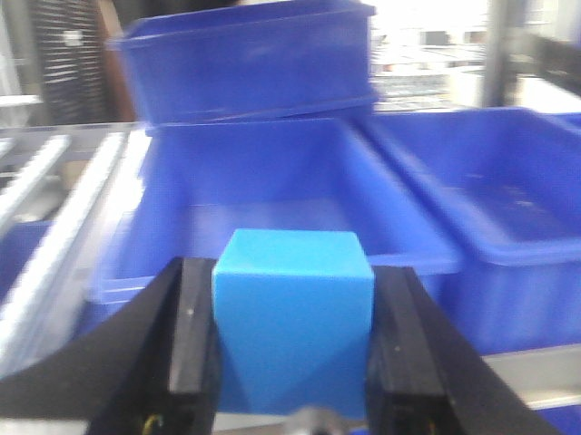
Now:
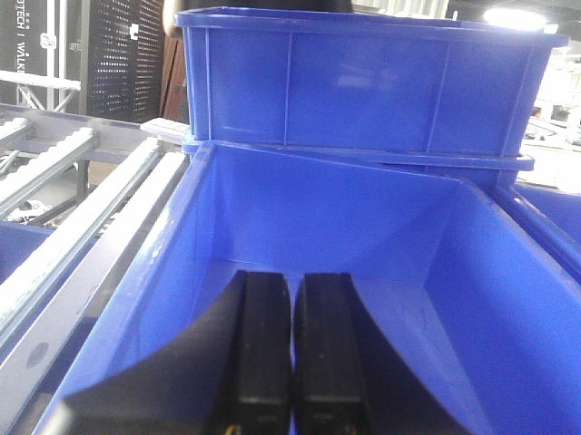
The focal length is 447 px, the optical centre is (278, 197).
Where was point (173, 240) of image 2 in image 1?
[147, 185]
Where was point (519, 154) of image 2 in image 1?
[369, 92]
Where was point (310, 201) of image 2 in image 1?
[237, 153]
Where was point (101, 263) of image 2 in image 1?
[104, 221]
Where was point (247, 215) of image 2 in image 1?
[197, 171]
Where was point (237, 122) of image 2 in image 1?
[175, 108]
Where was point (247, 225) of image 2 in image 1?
[198, 178]
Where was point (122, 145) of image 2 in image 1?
[91, 143]
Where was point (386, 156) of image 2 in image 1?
[283, 111]
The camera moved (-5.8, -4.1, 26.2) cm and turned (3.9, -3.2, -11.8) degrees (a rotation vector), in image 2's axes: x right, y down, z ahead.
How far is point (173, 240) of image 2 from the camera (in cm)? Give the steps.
In image 1: (147, 185)
Lens distortion: small
Corrected for the turn = (147, 185) rotated by (-3.9, 3.2, 11.8) degrees = (176, 192)
Parallax in y = 192 − 240 = -48 px
Pixels from centre = 192 − 197 = -5 px
Depth = (focal length × move down − pixels from centre × move ahead) ÷ parallax = (447 × (-4.1) − (-5) × 26.2) ÷ (-48) = (-1832.7 − (-131)) ÷ (-48) = -1701.7 ÷ (-48) = 35.5 cm
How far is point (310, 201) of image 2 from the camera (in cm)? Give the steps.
In image 1: (237, 153)
Lens distortion: small
Corrected for the turn = (237, 153) rotated by (-3.9, 3.2, 11.8) degrees = (269, 179)
Parallax in x = 269 − 310 = -41 px
Pixels from centre = 269 − 278 = -9 px
Depth = (focal length × move right − pixels from centre × move ahead) ÷ parallax = (447 × (-5.8) − (-9) × 26.2) ÷ (-41) = (-2592.6 − (-235.8)) ÷ (-41) = -2356.8 ÷ (-41) = 57.5 cm
